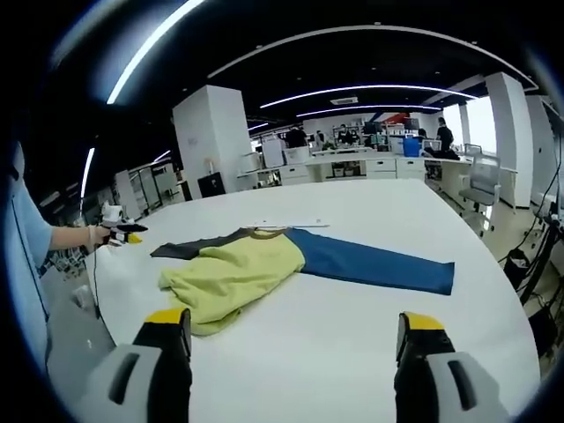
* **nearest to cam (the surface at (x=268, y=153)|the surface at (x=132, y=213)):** the surface at (x=268, y=153)
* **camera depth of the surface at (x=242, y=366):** 0.194 meters
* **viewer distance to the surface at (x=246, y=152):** 3.124 meters
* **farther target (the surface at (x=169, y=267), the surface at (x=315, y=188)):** the surface at (x=315, y=188)
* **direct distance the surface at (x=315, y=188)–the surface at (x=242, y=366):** 0.936 meters
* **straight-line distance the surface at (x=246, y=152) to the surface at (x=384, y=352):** 3.439 meters
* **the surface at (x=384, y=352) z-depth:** 0.174 meters
